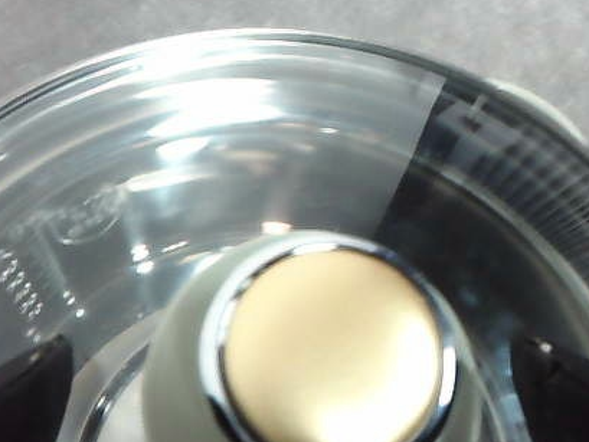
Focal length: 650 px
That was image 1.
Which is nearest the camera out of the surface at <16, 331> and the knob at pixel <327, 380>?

the knob at pixel <327, 380>

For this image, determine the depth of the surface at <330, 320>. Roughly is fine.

about 12 centimetres

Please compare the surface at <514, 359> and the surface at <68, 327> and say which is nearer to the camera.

the surface at <514, 359>

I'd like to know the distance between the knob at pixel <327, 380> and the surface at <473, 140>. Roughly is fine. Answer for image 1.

about 13 centimetres

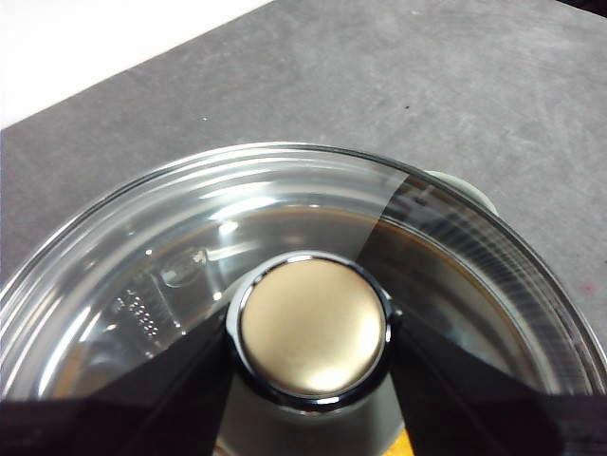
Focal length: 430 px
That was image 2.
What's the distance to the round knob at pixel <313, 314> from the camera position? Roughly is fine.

about 11 centimetres

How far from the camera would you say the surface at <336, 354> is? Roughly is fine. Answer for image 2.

about 10 centimetres

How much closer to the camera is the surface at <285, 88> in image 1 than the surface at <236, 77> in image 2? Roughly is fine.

31 centimetres

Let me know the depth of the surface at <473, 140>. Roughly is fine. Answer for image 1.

about 23 centimetres

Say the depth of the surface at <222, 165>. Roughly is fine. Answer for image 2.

about 20 centimetres

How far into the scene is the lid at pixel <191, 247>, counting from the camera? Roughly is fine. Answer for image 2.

about 20 centimetres

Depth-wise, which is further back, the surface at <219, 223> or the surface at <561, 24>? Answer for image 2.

the surface at <561, 24>

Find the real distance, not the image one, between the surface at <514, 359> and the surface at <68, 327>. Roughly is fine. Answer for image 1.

about 14 centimetres

